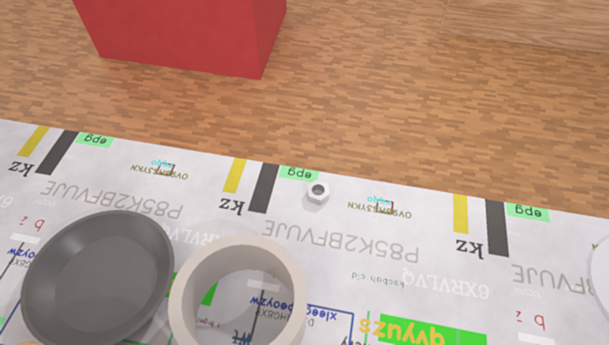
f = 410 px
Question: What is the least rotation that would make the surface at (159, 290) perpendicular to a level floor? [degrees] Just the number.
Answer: 44

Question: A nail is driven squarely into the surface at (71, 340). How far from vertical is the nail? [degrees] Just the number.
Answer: 46

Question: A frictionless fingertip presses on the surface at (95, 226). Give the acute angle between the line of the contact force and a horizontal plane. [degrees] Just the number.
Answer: 44

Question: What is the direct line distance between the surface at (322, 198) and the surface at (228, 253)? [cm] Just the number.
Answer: 10.1

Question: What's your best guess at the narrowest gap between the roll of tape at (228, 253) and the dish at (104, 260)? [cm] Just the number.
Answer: 1.3

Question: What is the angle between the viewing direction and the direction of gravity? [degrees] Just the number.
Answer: 35

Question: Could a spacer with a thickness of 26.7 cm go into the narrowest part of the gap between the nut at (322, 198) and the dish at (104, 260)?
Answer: nope

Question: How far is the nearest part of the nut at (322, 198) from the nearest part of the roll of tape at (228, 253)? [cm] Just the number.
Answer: 6.7

